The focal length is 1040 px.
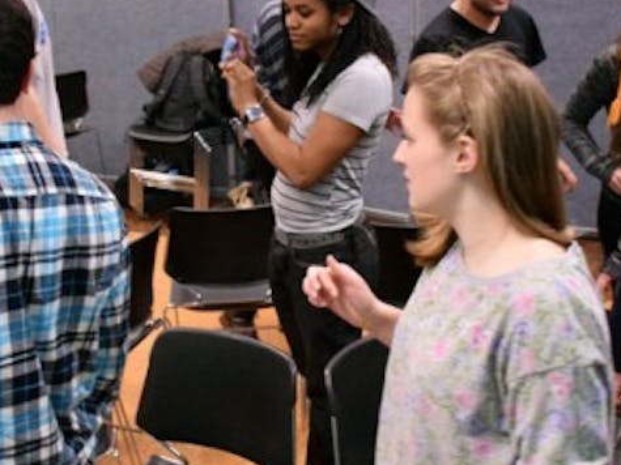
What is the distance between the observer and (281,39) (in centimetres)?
303

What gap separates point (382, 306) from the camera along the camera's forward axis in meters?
1.67

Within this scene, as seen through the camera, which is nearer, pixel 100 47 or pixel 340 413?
pixel 340 413

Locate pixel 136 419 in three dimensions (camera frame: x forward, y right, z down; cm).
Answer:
(259, -44, 47)

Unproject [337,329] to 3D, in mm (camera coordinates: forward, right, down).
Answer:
(2626, 70, 248)

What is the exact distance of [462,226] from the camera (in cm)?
137

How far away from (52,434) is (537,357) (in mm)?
784

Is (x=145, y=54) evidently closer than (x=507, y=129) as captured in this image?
No

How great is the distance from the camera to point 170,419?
2.55 metres

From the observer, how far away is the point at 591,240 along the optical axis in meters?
5.30

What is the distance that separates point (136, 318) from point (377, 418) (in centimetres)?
119

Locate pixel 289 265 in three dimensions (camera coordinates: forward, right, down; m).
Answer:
(2.64, -0.05, 0.09)

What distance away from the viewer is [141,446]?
3.58m

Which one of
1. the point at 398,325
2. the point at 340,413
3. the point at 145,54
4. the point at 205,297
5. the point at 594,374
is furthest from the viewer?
the point at 145,54

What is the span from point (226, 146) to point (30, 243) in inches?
160

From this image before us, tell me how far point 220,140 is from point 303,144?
305 cm

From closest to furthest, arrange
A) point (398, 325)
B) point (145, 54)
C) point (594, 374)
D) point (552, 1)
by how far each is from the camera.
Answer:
1. point (594, 374)
2. point (398, 325)
3. point (552, 1)
4. point (145, 54)

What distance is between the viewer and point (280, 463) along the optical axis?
7.77ft

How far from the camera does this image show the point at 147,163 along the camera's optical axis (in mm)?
5883

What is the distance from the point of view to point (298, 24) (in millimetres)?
2421

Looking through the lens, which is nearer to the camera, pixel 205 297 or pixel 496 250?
pixel 496 250

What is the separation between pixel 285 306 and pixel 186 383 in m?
0.39

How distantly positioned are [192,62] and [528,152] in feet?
14.2
